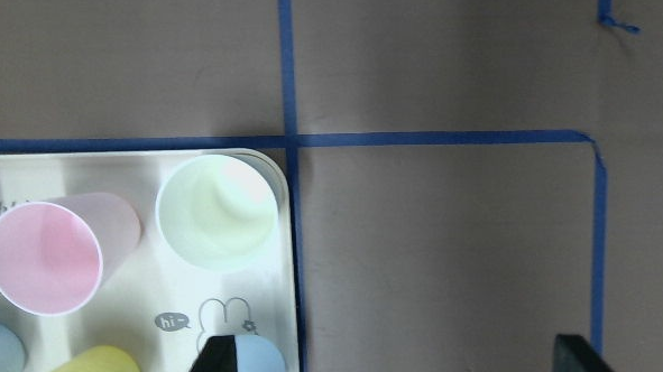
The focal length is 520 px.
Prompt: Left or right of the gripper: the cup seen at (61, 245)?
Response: left

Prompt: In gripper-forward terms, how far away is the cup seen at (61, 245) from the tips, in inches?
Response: 8.7in

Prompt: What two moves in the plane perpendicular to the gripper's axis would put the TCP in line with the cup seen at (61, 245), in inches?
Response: left 9.3in and down 1.3in

